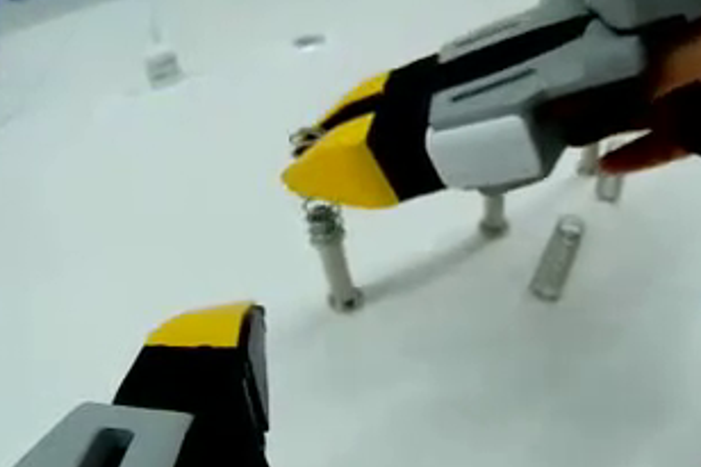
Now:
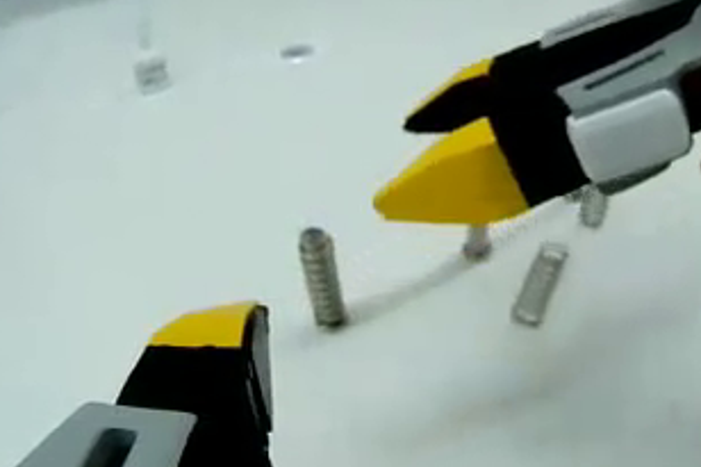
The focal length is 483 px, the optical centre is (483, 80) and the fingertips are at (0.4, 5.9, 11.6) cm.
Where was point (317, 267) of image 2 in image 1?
[328, 249]
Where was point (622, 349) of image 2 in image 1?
[638, 323]
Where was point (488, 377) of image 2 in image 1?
[502, 352]
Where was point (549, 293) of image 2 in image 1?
[568, 267]
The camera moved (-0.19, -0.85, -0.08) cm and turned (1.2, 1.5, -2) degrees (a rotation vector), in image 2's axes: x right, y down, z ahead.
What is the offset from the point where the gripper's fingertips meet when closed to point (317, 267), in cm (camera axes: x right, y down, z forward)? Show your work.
In image 1: (328, 249)
Lens distortion: too large to triangulate
Depth by eye: about 18.5 cm
Right of the camera: about -7.0 cm
Down from the camera: about 7.9 cm
Offset = (right, down, depth) - fingertips = (-7.0, 7.9, 18.5) - (0.4, 5.9, 11.6) = (-7.4, 2.0, 6.9) cm
Between the fingers? no
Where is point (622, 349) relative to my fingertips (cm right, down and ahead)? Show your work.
In image 1: (638, 323)
Lens distortion: too large to triangulate
Depth by eye: about 19.8 cm
Right of the camera: about 6.6 cm
Down from the camera: about 12.8 cm
Offset = (right, down, depth) - fingertips = (6.6, 12.8, 19.8) - (0.4, 5.9, 11.6) = (6.2, 6.9, 8.2) cm
Between the fingers? no
